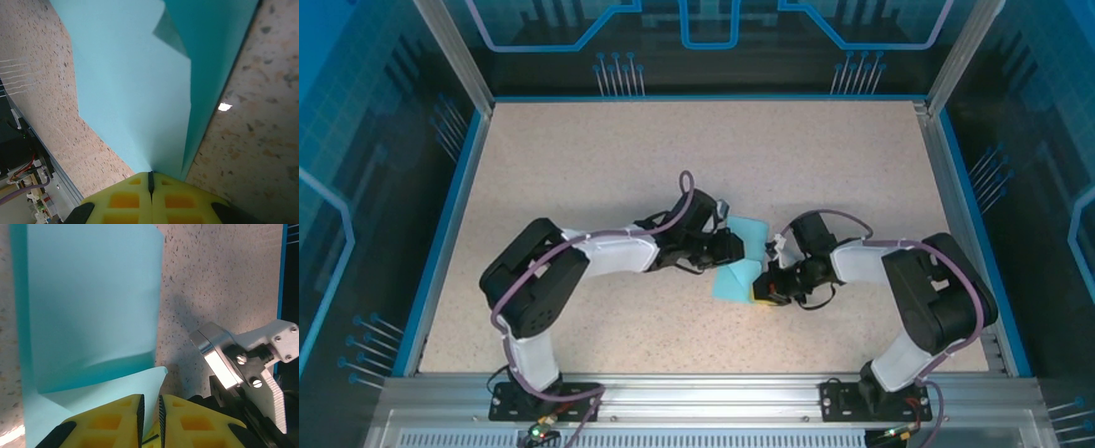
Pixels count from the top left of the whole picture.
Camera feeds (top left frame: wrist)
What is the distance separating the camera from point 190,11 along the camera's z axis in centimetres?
4.9

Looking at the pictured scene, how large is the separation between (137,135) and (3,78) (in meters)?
0.572

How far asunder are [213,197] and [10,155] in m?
0.454

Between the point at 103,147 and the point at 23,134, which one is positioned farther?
the point at 23,134

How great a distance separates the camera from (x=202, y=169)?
0.221ft

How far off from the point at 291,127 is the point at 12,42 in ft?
1.005

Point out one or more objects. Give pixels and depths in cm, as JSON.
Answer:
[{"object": "paper", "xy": [135, 83], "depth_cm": 7.7}]

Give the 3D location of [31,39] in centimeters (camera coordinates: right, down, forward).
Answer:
(-11.0, -6.8, 17.2)

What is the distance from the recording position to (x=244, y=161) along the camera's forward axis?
0.054m

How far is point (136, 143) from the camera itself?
93 millimetres

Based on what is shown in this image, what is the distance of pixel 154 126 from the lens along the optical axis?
0.077 m

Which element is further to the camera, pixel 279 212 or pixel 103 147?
pixel 103 147

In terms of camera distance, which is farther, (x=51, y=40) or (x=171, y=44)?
(x=51, y=40)

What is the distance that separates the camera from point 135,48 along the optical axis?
7.0 centimetres

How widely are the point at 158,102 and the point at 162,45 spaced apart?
2.1cm

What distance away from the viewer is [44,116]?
252 mm

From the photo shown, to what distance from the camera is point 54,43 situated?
13.2cm

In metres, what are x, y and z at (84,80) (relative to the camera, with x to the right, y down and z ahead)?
(-0.040, -0.019, 0.114)
